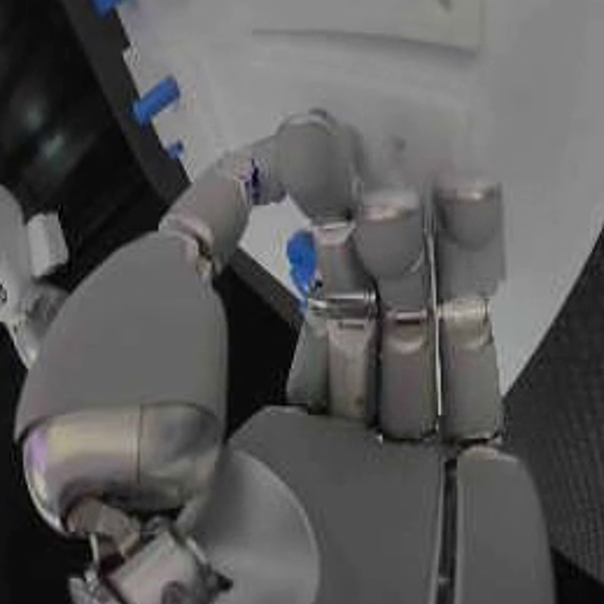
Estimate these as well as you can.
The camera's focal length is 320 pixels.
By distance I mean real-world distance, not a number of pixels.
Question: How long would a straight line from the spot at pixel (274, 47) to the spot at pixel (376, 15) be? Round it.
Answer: Somewhere around 7 centimeters.

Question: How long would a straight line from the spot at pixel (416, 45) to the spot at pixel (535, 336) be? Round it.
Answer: Somewhere around 11 centimeters.

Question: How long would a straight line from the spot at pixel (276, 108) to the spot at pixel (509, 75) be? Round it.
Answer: Somewhere around 11 centimeters.

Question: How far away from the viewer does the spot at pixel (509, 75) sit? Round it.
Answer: It's 7 centimeters away.

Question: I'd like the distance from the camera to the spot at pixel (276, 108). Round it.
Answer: It's roughly 15 centimeters from the lens.

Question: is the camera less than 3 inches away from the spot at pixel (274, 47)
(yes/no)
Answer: no

